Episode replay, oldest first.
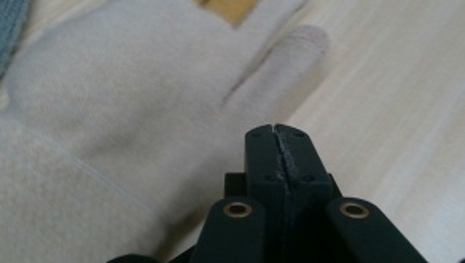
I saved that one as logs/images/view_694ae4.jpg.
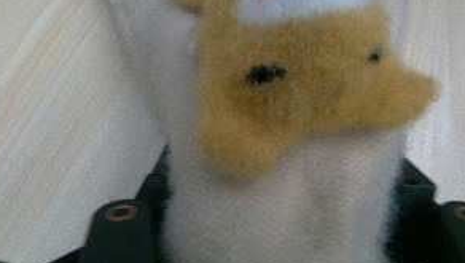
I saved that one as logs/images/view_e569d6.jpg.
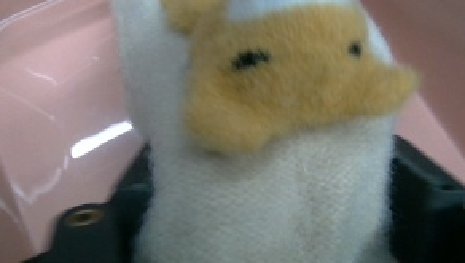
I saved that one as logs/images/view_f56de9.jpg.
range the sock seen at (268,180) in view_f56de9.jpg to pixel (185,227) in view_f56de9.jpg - 0.019 m
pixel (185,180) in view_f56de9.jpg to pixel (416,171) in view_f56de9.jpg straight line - 0.051 m
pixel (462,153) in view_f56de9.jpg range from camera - 0.150 m
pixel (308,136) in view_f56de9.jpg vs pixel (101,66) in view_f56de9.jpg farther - pixel (101,66) in view_f56de9.jpg
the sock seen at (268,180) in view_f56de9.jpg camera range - 0.071 m
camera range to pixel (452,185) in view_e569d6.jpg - 0.115 m
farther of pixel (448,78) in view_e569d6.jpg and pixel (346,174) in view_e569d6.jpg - pixel (448,78) in view_e569d6.jpg
